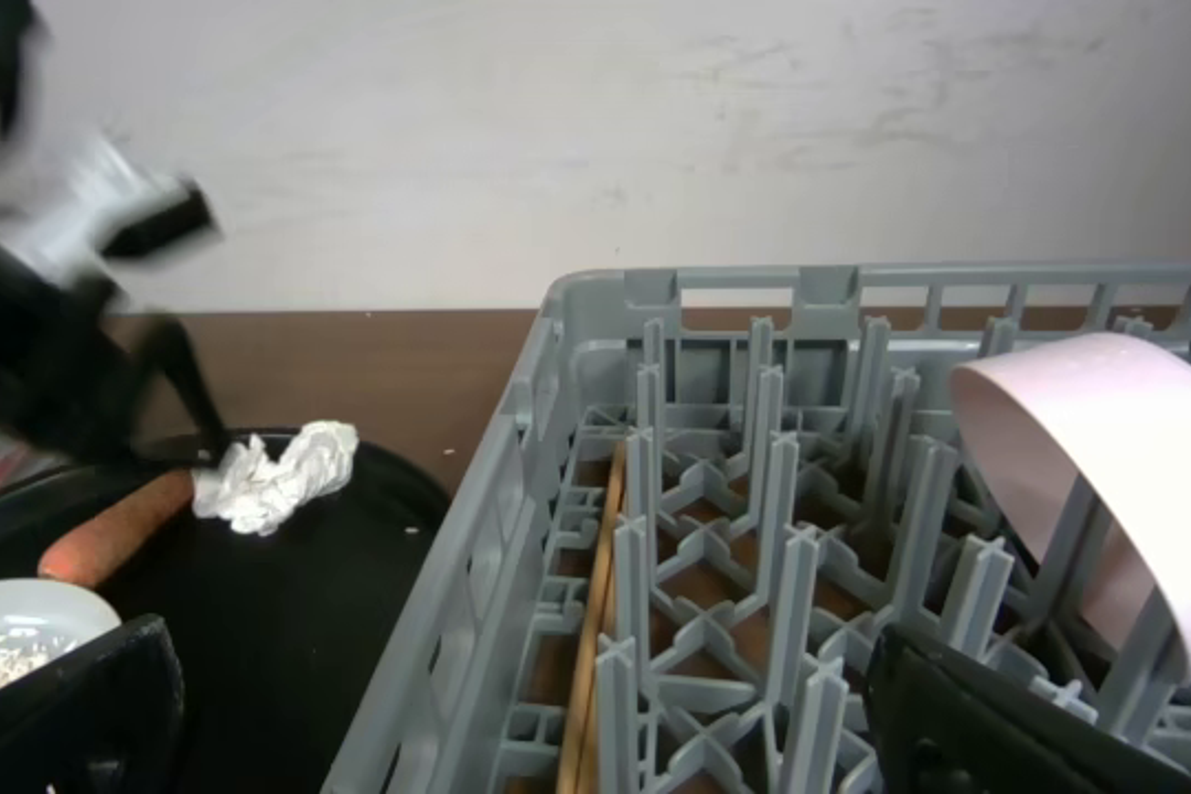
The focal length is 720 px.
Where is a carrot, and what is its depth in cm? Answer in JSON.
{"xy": [93, 550], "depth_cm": 36.1}
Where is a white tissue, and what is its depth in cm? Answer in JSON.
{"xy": [250, 495], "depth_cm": 39.9}
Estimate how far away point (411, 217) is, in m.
0.629
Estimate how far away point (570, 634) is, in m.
0.301
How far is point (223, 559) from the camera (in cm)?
38.2
